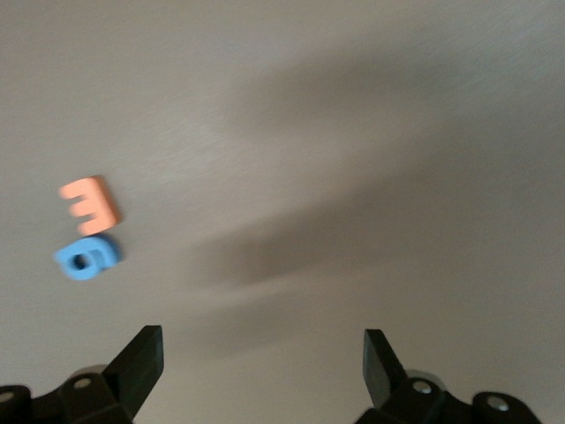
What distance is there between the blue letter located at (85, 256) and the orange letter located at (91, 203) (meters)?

Straight line: 0.036 meters.

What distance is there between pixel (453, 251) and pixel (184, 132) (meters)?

Straight line: 0.171 meters.

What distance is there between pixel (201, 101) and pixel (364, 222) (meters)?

Straight line: 0.114 meters.

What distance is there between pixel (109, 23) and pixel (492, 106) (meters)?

Straight line: 0.209 meters.

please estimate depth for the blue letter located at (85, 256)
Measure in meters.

Roughly 0.209 meters from the viewpoint.

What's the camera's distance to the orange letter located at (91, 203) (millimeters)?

It's 198 millimeters away.

